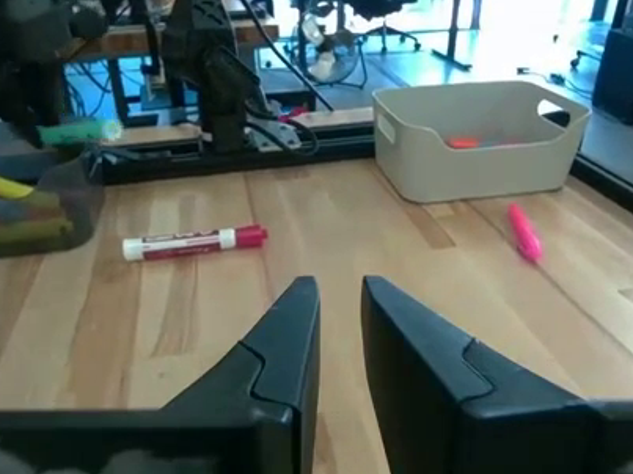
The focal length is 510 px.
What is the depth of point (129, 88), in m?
2.909
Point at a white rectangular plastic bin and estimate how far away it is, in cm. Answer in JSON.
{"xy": [517, 164], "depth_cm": 49.5}
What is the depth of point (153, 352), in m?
0.338
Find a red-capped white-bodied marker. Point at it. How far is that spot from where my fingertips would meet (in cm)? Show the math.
Where the fingertips would meet: at (349, 302), depth ≈ 10.9 cm
Red-capped white-bodied marker: at (148, 248), depth ≈ 42.6 cm
Forward = object depth - fingertip depth = 42.6 - 10.9 = 31.7 cm
Right of the fingertips ≈ -13.6 cm
Down from the fingertips ≈ 0.9 cm
Distance = √(forward² + right² + down²) = √(31.7² + (-13.6)² + 0.9²) = 34.5 cm
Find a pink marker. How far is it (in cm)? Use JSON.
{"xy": [528, 244], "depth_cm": 42.3}
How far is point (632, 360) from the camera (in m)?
0.319
